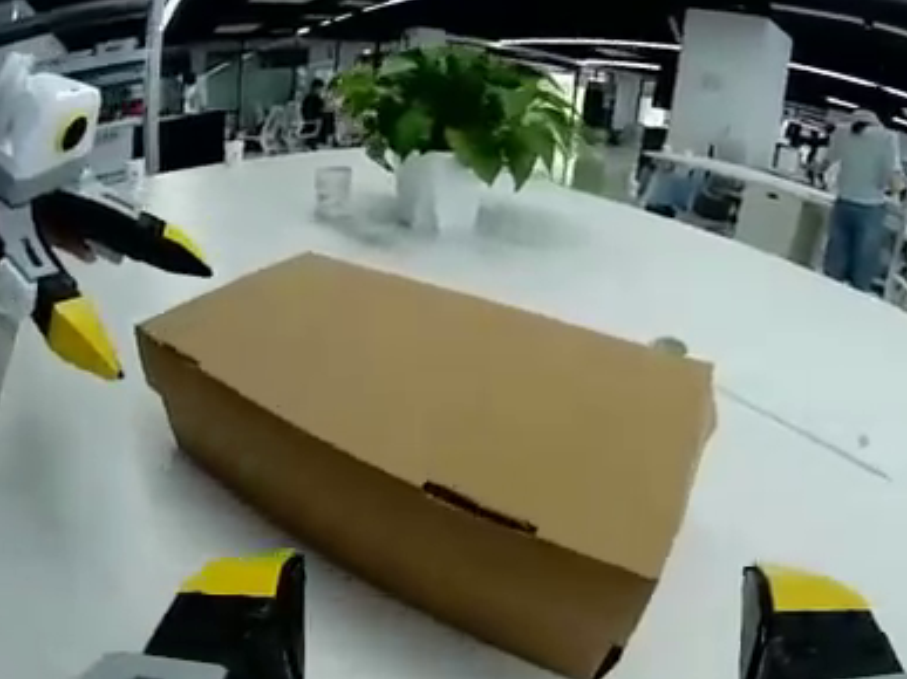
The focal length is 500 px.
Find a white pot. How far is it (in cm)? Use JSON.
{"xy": [437, 188], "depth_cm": 72.2}
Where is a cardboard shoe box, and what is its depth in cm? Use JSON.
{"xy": [488, 457], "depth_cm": 17.5}
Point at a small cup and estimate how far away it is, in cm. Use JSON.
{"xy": [331, 179], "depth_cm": 77.3}
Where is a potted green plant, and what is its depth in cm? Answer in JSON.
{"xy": [451, 118], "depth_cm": 64.9}
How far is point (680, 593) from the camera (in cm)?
22.2
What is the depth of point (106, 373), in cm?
17.8
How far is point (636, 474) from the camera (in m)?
0.173
